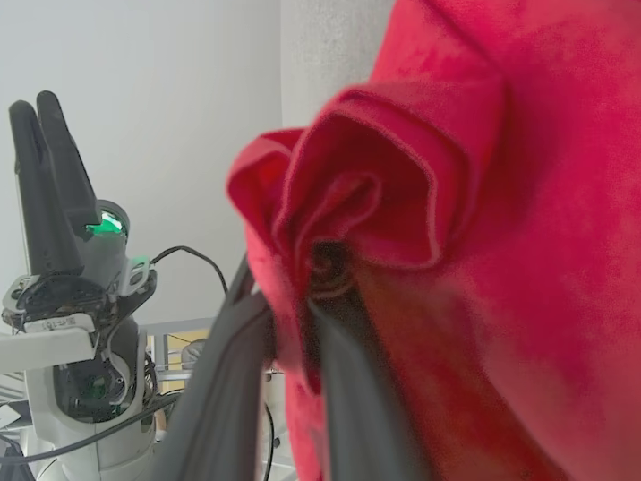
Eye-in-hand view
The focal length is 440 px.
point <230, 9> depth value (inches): 24
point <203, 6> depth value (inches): 24
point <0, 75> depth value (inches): 22
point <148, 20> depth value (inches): 23
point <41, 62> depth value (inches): 22
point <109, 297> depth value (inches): 9
